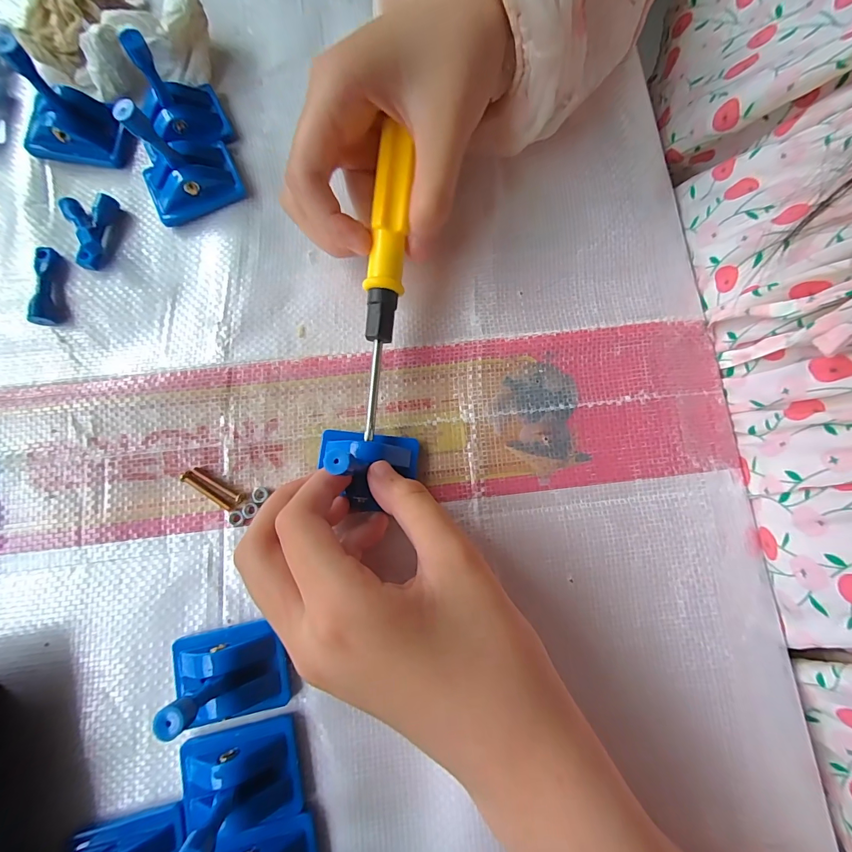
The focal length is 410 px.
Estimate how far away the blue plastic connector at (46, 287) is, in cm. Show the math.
Edges: (47, 247), (46, 326)
Real span ≈ 3.8 cm
Span in the image = sqrt((47 - 46)^2 + (326 - 247)^2) = 79 px
Depth = focal length * real span / span in the image = 410 * 3.8 / 79 = 19.7 cm
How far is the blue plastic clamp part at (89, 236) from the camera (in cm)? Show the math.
Edges: (98, 194), (98, 271)
Real span ≈ 3.8 cm
Span in the image = 271 - 194 = 77 px
Depth = focal length * real span / span in the image = 410 * 3.8 / 77 = 20.2 cm
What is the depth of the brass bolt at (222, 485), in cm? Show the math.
Edges: (192, 470), (244, 501)
Real span ≈ 2.7 cm
Span in the image = sqrt((244 - 192)^2 + (501 - 470)^2) = 61 px
Depth = focal length * real span / span in the image = 410 * 2.7 / 61 = 18.1 cm
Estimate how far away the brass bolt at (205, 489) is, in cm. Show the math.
Edges: (184, 472), (235, 507)
Real span ≈ 2.8 cm
Span in the image = sqrt((235 - 184)^2 + (507 - 472)^2) = 62 px
Depth = focal length * real span / span in the image = 410 * 2.8 / 62 = 18.5 cm
